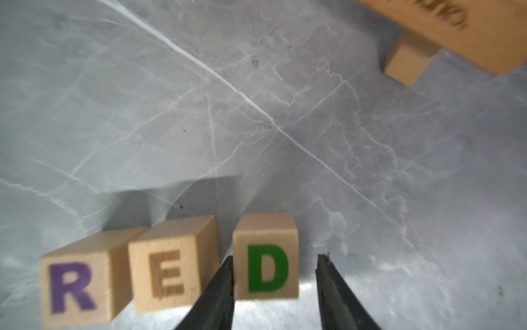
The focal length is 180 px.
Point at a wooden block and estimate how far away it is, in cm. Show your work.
Position in the image: (266, 233)
Edge pixels: (233, 256), (298, 255)
Size in the image = √((298 - 233)² + (256 - 255)²) = 65 px
Real size ≈ 2.9 cm
Distance from the camera = focal length × real size / size in the image = 180 × 2.9 / 65 = 8.0 cm
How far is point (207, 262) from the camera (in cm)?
9.2
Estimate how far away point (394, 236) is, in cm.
11.4
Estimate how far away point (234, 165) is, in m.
0.111
